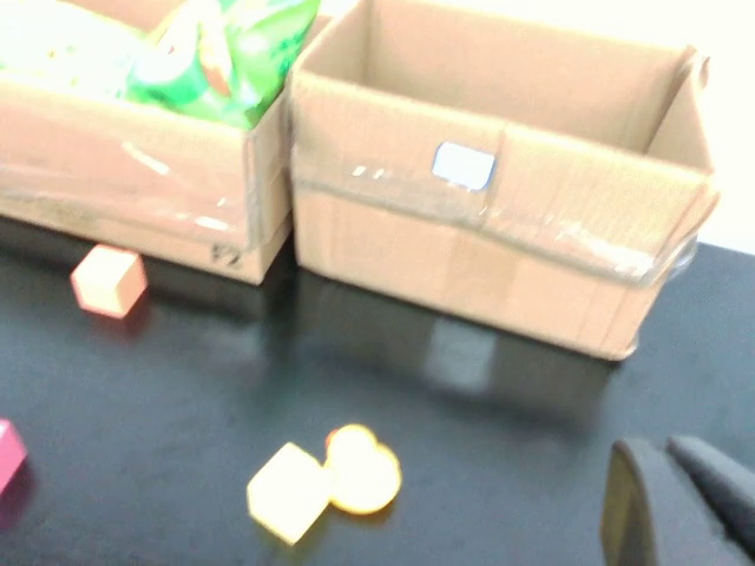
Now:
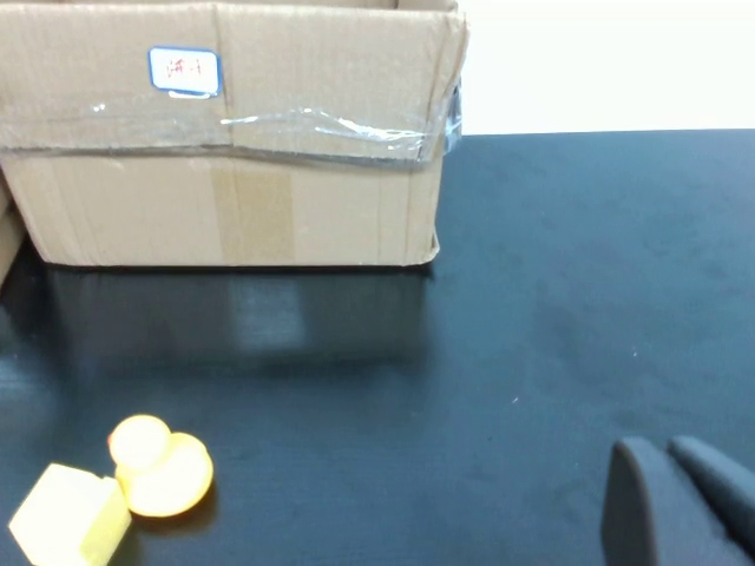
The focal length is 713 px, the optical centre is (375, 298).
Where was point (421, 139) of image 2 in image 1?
[648, 269]
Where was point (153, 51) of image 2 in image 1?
[445, 144]
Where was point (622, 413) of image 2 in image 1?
out of view
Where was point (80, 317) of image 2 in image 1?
[318, 321]
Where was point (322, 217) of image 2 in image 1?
[535, 297]
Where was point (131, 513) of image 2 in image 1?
[330, 501]
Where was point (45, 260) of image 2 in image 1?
[299, 263]
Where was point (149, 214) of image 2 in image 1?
[394, 254]
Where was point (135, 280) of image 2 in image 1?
[365, 299]
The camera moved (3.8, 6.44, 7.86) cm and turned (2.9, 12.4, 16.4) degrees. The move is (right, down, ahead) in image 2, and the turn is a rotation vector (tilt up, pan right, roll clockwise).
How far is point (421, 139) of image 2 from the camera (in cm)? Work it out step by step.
Same point in image 1: (648, 269)
Lens distortion: small
Without the rotation = (648, 269) rotated by (-2.9, -12.4, -16.4) degrees = (471, 255)
Parallax in y = 255 - 139 = 116 px
Pixels from centre = 255 - 298 = -43 px
Depth = (focal length × move down - pixels from centre × move ahead) / parallax = (713 × 6.44 - (-43) × 7.86) / 116 = (4591.72 - (-337.98)) / 116 = 4929.7 / 116 = 42.5 cm
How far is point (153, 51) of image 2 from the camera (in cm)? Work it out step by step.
Same point in image 1: (445, 144)
Lens distortion: small
Without the rotation = (445, 144) rotated by (-2.9, -12.4, -16.4) degrees = (251, 188)
Parallax in y = 188 - 51 = 137 px
Pixels from centre = 188 - 298 = -110 px
Depth = (focal length × move down - pixels from centre × move ahead) / parallax = (713 × 6.44 - (-110) × 7.86) / 137 = (4591.72 - (-864.6)) / 137 = 5456.32 / 137 = 39.8 cm
